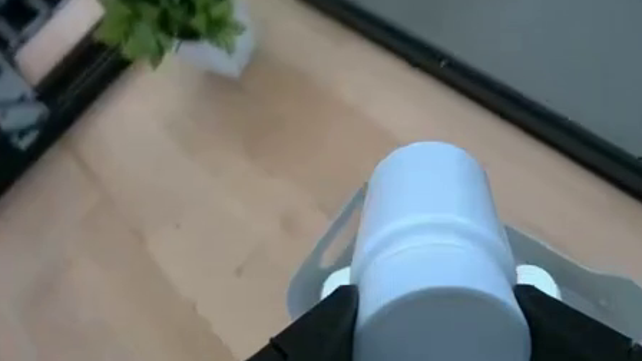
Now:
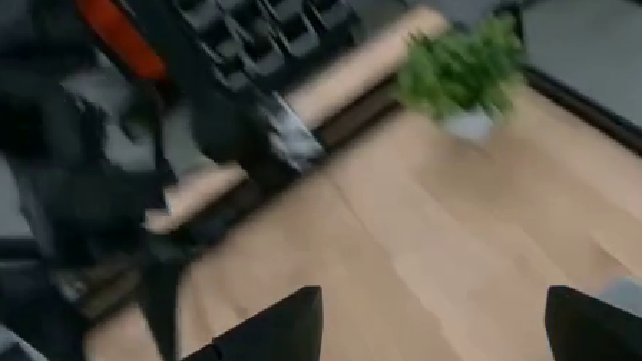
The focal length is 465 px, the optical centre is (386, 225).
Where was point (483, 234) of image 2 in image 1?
[246, 190]
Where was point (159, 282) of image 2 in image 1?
out of view
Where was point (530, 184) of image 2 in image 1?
[295, 118]
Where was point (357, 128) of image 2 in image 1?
[94, 78]
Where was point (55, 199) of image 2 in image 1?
out of view
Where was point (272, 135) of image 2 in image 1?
out of view
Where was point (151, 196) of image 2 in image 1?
moved
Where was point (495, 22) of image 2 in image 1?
out of view
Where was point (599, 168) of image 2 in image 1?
[367, 85]
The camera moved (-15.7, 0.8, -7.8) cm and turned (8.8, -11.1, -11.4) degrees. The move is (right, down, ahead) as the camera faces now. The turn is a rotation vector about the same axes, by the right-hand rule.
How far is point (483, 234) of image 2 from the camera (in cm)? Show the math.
In image 1: (246, 190)
Lens distortion: small
With the camera's turn undone = (246, 190) rotated by (-8.8, 11.1, 11.4) degrees = (342, 244)
Parallax in x = 342 - 483 = -141 px
Pixels from centre = 342 - 386 = -44 px
Depth = (focal length * move right - pixels from centre * move ahead) / parallax = (465 * (-15.7) - (-44) * (-7.8)) / (-141) = (-7300.5 - 343.2) / (-141) = -7643.7 / (-141) = 54.2 cm
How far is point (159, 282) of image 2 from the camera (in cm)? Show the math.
In image 1: out of view, so can't triangulate
Depth: about 32.5 cm
